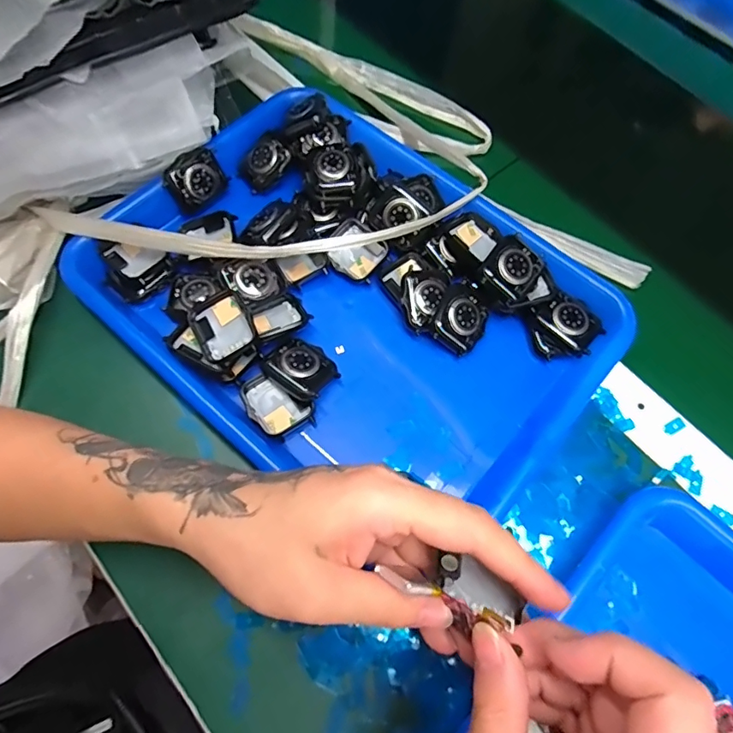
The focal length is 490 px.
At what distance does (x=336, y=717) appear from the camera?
0.260m

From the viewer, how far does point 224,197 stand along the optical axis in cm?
38.3

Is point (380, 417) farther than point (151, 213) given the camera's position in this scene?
No

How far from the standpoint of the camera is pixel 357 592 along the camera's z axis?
0.630 ft

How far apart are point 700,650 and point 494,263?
26.1 cm

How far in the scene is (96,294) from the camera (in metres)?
0.335

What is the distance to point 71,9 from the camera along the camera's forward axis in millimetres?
259

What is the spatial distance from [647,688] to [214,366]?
26.2 centimetres

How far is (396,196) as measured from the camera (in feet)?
1.135

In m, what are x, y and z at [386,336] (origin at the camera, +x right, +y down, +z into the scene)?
(0.014, -0.021, 0.344)

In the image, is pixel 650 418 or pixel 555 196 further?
pixel 555 196

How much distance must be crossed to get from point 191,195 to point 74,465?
0.731ft

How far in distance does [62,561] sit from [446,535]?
30.24 inches

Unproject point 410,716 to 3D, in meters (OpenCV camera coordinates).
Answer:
(0.024, 0.188, 0.261)

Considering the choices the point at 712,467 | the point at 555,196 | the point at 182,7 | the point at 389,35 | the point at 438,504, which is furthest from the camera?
the point at 389,35

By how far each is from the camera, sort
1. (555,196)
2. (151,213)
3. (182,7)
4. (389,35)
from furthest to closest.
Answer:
(389,35)
(555,196)
(151,213)
(182,7)

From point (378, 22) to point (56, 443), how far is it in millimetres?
1238

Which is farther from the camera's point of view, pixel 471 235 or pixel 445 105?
pixel 445 105

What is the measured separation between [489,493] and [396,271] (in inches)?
6.63

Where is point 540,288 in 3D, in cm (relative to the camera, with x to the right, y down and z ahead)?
(12.2, -5.5, 33.9)

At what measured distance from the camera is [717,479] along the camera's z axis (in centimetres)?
31.8

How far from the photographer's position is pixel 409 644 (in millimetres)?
271

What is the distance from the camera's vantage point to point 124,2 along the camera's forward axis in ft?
0.924
